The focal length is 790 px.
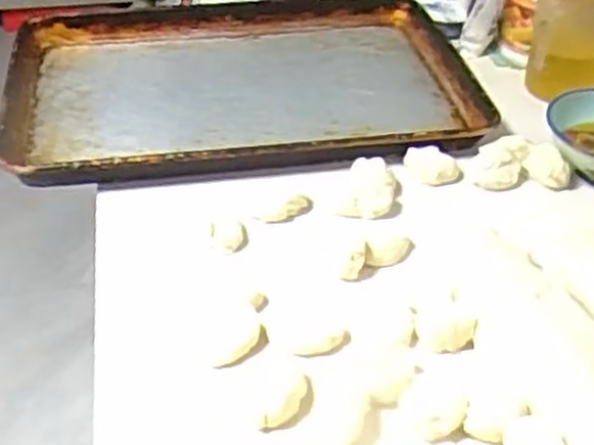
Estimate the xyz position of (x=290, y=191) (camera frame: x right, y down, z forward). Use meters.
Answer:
(-0.007, -0.036, 0.931)

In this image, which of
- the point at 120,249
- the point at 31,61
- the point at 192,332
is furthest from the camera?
the point at 31,61

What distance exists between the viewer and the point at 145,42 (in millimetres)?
1255

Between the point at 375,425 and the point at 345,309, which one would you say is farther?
the point at 345,309

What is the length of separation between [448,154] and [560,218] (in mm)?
161

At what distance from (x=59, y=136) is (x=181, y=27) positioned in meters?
0.316

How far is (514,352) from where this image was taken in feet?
2.280

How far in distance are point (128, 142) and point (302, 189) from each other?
9.70 inches

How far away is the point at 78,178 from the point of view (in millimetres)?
934

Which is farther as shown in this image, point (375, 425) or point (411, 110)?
point (411, 110)

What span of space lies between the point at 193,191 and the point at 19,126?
28.4cm

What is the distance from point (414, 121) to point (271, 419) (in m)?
0.515

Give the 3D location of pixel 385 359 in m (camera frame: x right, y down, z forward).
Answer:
(0.080, 0.123, 0.710)

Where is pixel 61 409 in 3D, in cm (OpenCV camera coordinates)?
(-51.1, 40.6, 173.9)

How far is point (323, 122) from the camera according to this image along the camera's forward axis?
41.78 inches

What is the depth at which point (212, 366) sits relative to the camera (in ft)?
2.349

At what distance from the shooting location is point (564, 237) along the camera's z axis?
2.717 feet

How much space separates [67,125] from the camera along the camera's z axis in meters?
1.057

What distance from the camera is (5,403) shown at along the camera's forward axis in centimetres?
175.4

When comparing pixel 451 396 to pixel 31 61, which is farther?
pixel 31 61

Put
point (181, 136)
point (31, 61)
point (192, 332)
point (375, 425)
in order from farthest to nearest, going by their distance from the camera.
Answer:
point (31, 61)
point (181, 136)
point (192, 332)
point (375, 425)

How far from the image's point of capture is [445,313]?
2.415 ft

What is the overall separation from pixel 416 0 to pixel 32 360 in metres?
1.246
